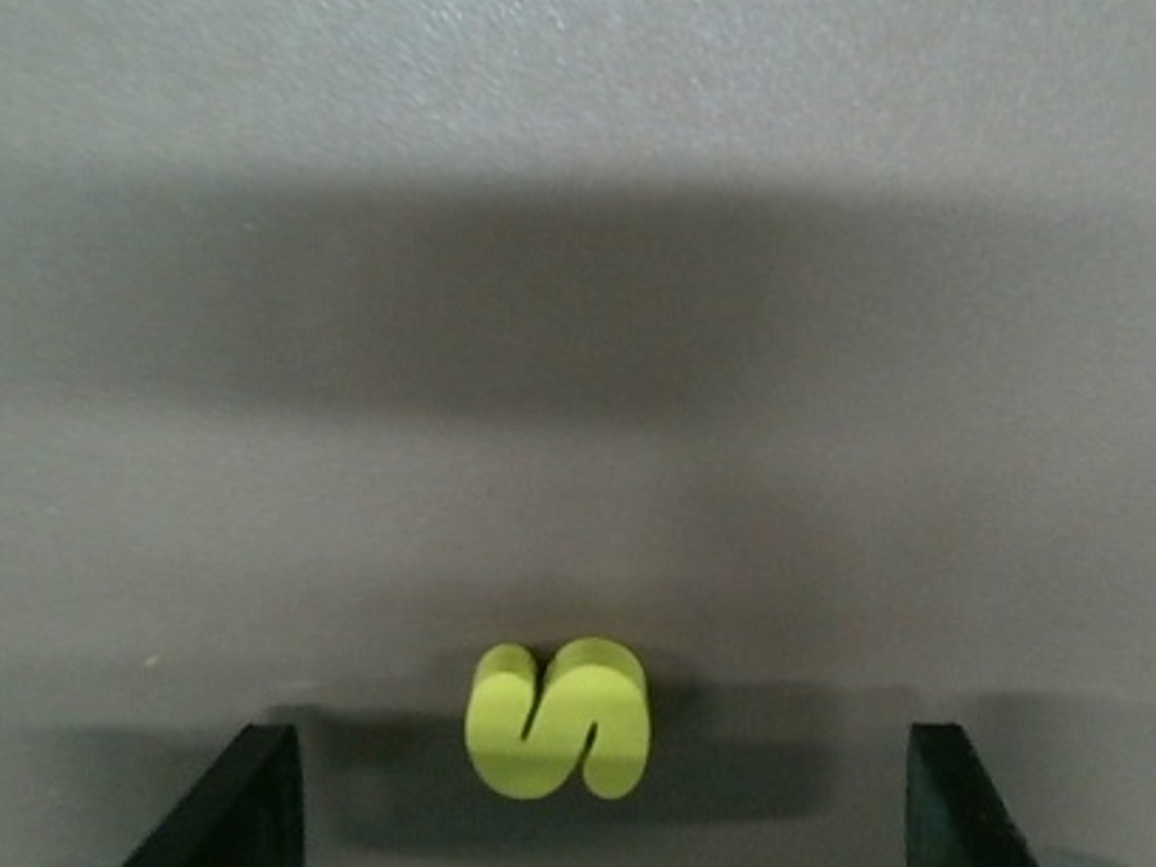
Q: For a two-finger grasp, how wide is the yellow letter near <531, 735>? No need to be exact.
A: 0.02 metres
